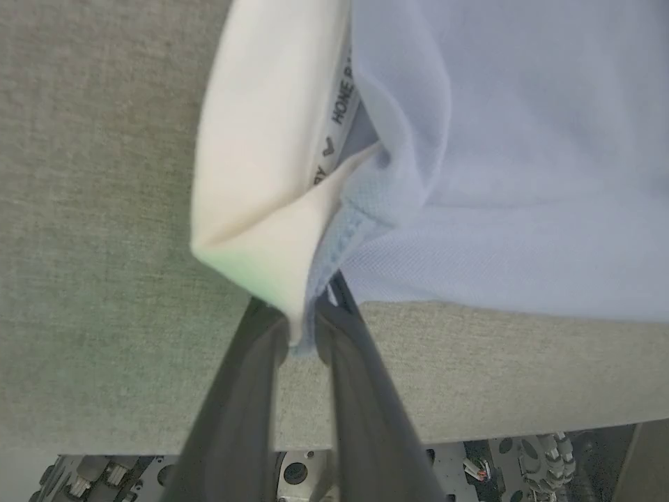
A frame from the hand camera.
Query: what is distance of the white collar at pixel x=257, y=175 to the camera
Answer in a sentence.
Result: The white collar at pixel x=257, y=175 lies at roughly 9.3 cm from the camera.
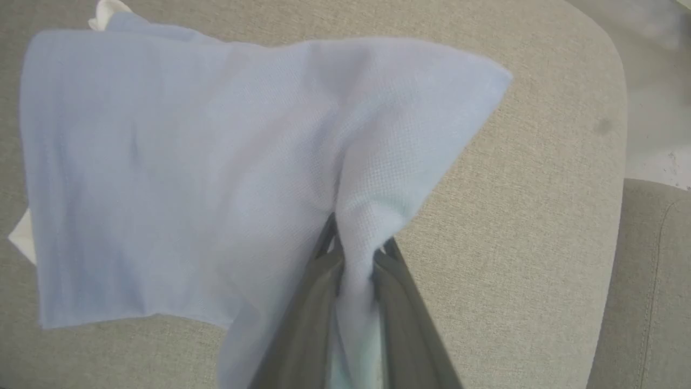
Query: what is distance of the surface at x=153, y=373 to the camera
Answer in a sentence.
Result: The surface at x=153, y=373 lies at roughly 16.6 cm from the camera.
